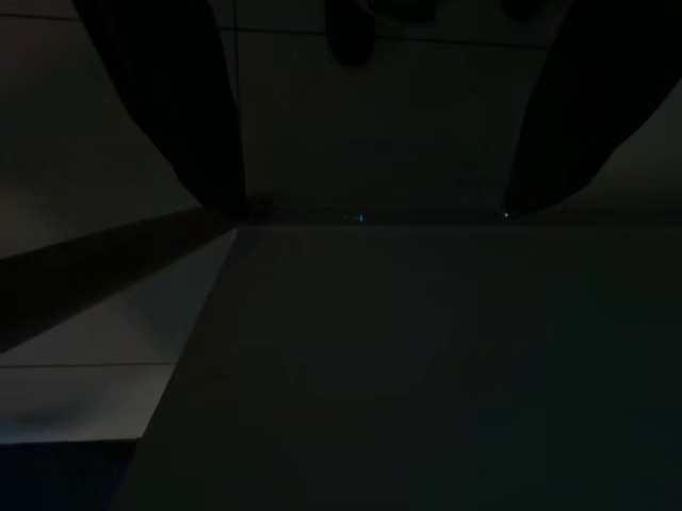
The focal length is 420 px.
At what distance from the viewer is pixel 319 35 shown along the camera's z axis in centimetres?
58.8

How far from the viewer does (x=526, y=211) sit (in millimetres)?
101
